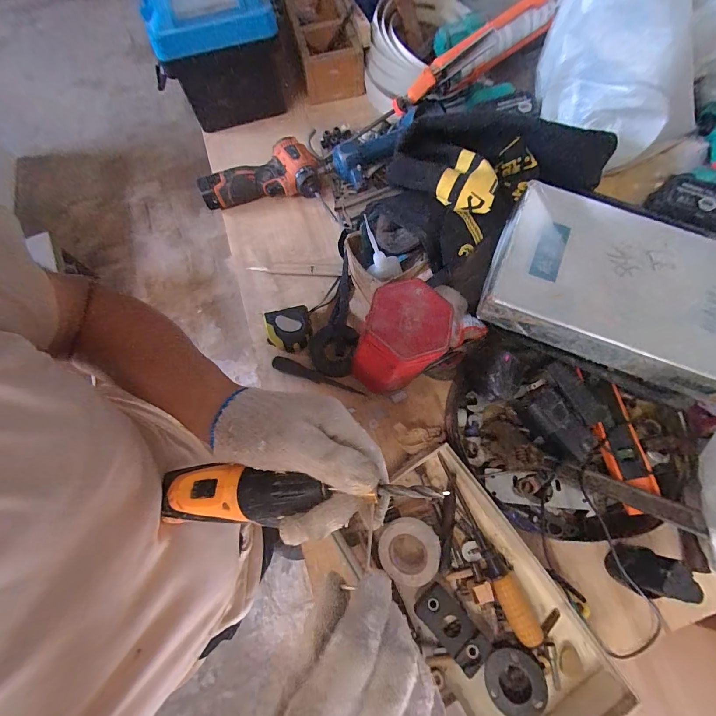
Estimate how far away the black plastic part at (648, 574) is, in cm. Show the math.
Edges: (605, 556), (704, 595)
Physical size: about 11.6 cm
Size in pixels = sqrt((704 - 605)^2 + (595 - 556)^2) = 106 px
Focal length: about 350 px
Distance = focal length * physical size / size in pixels = 350 * 11.6 / 106 = 38.3 cm
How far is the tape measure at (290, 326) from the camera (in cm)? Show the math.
Edges: (265, 329), (311, 329)
Physical size: about 7.0 cm
Size in pixels = 311 - 265 = 46 px
Distance = focal length * physical size / size in pixels = 350 * 7.0 / 46 = 53.3 cm
